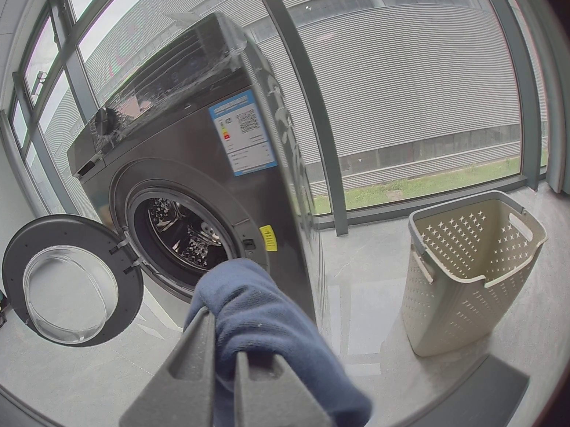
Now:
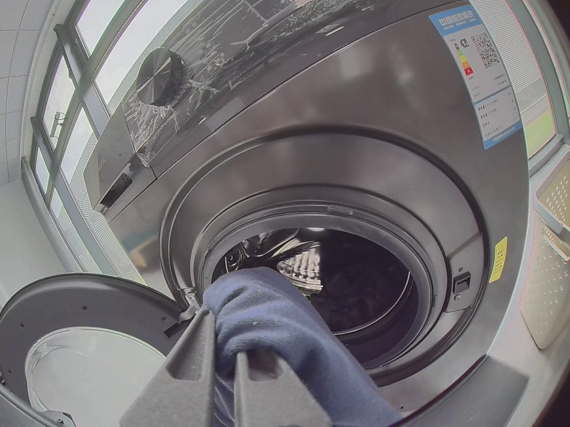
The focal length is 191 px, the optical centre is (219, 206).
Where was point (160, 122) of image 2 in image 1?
[106, 142]
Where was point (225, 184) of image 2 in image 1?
[134, 174]
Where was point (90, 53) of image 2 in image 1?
[76, 20]
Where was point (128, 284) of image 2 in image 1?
[91, 222]
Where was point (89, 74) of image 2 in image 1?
[74, 40]
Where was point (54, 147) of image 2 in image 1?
[34, 103]
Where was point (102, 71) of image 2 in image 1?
[86, 38]
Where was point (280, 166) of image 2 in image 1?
[152, 170]
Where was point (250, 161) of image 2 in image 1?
[142, 166]
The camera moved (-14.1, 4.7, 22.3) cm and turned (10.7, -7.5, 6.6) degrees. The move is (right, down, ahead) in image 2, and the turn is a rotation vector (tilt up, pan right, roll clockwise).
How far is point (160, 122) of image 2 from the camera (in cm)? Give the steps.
Same point in image 1: (106, 142)
Lens distortion: too large to triangulate
Depth ≈ 18.4 cm
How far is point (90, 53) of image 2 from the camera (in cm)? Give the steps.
Same point in image 1: (76, 20)
Lens distortion: too large to triangulate
Depth ≈ 116.8 cm
